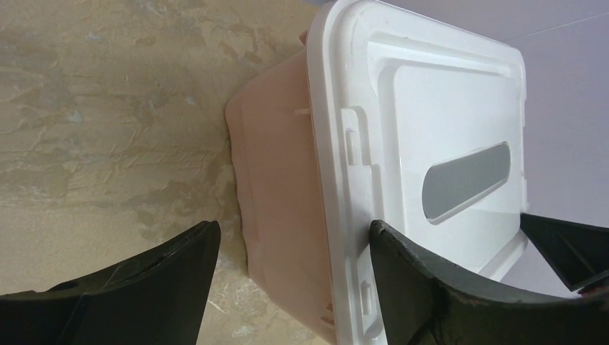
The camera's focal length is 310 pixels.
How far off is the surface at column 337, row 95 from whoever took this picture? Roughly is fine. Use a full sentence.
Looking through the camera, the surface at column 337, row 95 is about 132 mm away.
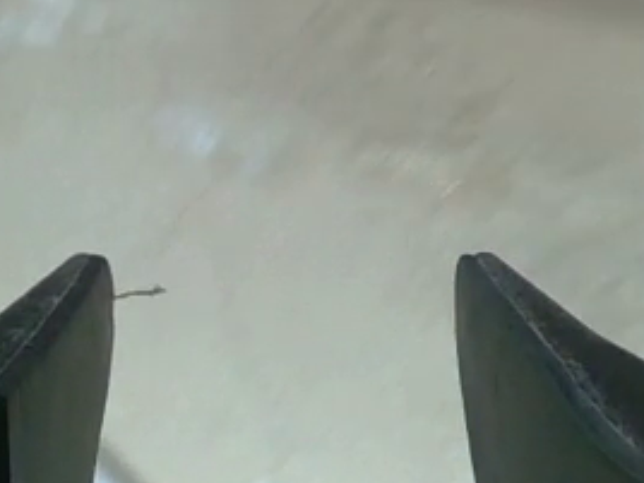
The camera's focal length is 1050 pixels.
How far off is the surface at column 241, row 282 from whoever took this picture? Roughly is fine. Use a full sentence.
Looking through the camera, the surface at column 241, row 282 is about 373 mm away.
